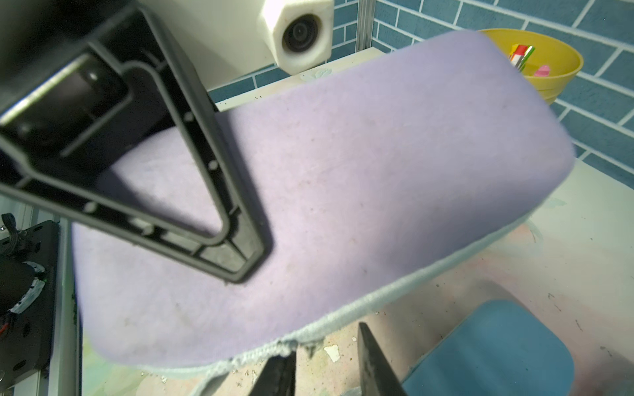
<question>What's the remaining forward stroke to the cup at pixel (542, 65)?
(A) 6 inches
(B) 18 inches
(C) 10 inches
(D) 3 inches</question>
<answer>C</answer>
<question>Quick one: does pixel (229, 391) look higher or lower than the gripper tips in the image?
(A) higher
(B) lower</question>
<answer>B</answer>
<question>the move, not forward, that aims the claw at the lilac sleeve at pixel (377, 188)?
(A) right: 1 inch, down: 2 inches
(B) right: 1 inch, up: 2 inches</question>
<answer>B</answer>
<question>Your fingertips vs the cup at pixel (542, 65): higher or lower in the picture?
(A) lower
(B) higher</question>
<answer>A</answer>
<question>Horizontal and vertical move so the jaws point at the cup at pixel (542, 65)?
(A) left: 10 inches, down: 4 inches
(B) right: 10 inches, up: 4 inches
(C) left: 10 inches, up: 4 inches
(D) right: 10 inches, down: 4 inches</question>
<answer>B</answer>
